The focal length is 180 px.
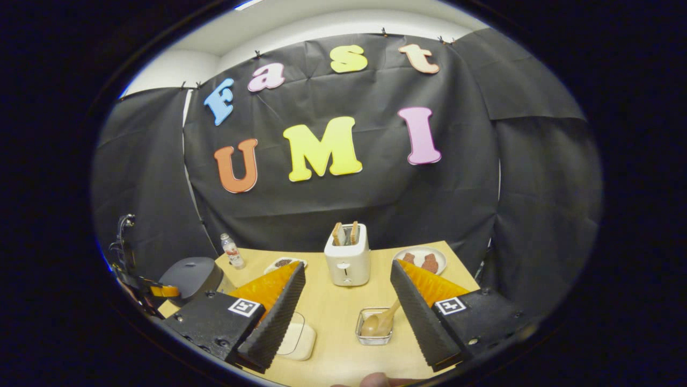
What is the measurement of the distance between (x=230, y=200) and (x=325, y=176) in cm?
59.1

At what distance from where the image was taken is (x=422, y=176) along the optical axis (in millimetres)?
754

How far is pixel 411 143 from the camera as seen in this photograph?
0.729 meters

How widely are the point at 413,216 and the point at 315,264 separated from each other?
52.2cm

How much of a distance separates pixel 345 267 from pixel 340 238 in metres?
0.119

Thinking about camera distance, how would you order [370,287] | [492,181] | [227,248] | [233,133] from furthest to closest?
[233,133]
[492,181]
[227,248]
[370,287]

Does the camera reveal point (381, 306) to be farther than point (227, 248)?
No

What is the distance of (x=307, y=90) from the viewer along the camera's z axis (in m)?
0.730

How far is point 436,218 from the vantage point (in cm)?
78.9

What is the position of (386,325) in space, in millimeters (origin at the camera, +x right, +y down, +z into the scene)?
(85, 303, 255)

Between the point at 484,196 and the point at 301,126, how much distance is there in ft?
3.471

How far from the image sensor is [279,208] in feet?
2.780

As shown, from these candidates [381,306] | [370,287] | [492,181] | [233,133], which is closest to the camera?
[381,306]

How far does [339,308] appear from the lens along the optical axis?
41.4 centimetres

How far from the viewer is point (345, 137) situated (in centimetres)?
77.1

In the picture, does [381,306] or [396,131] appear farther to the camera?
[396,131]

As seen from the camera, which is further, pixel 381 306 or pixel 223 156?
pixel 223 156

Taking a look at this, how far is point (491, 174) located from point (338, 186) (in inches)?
33.06

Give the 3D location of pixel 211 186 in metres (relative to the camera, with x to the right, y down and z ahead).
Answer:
(-0.820, -0.072, 0.828)

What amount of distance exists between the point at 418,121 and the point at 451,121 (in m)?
0.191

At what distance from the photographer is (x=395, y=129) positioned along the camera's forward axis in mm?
732

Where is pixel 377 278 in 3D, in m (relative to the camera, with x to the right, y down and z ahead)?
(0.112, 0.319, 0.531)

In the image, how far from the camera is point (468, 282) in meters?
0.378
